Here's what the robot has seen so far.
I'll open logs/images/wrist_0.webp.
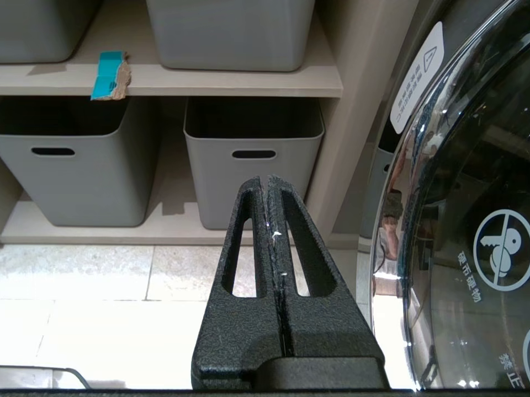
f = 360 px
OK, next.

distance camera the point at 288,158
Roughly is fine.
26 inches.
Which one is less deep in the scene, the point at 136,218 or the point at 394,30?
The point at 394,30.
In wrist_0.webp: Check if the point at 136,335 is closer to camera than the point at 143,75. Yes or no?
No.
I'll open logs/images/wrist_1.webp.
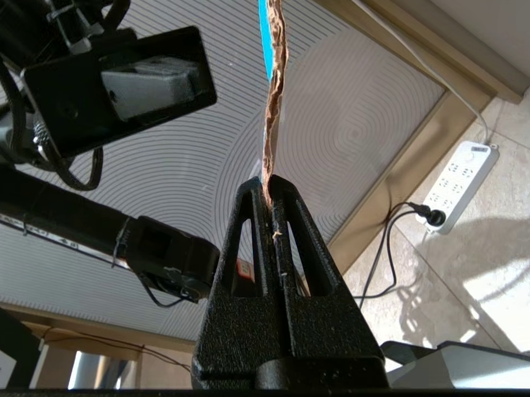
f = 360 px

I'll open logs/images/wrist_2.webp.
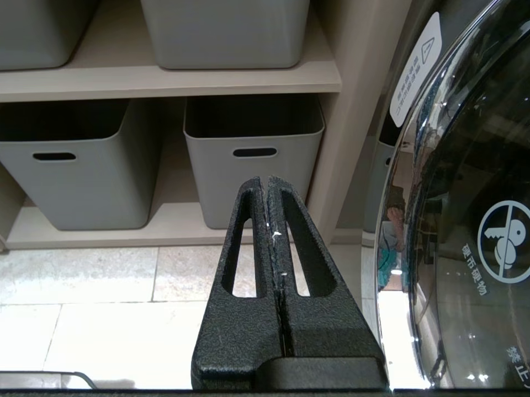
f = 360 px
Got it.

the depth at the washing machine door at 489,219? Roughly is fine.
10 inches.
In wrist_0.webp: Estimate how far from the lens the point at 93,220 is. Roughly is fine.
32 inches.
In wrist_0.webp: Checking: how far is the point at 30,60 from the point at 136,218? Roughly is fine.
16 inches.
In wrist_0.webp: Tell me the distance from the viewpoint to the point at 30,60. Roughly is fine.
21 inches.
